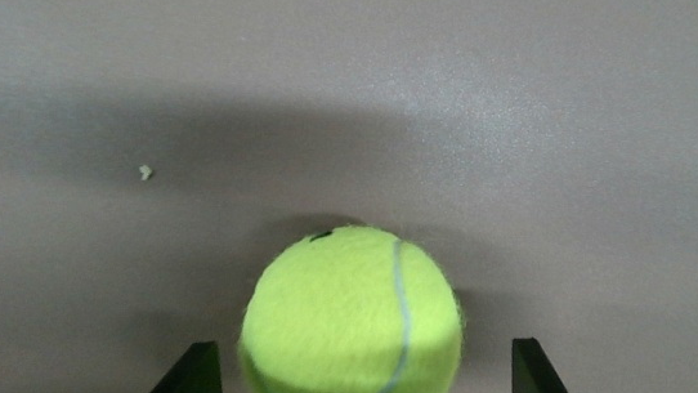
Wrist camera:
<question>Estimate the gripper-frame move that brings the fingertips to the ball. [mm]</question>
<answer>Left: 2 millimetres; up: 20 millimetres; back: 32 millimetres.</answer>
